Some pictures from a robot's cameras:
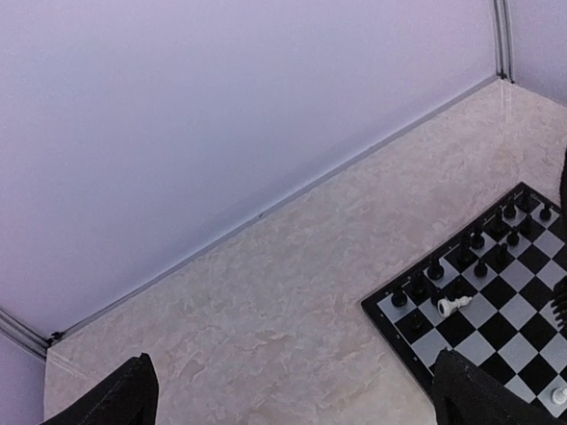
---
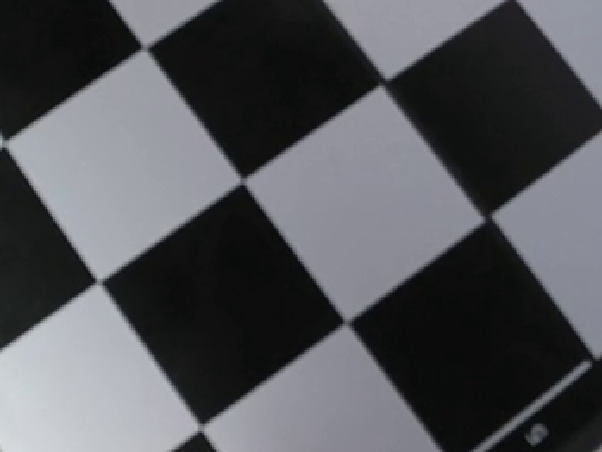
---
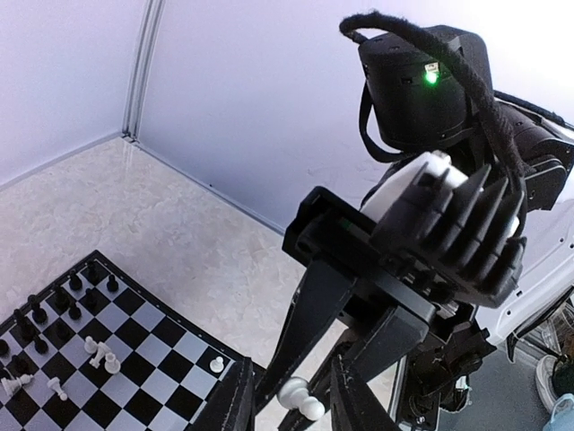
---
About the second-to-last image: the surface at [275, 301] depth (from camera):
155 mm
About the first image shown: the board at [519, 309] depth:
283 mm
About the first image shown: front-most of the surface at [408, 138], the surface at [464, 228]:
The surface at [464, 228]
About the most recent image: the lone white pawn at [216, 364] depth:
329 mm
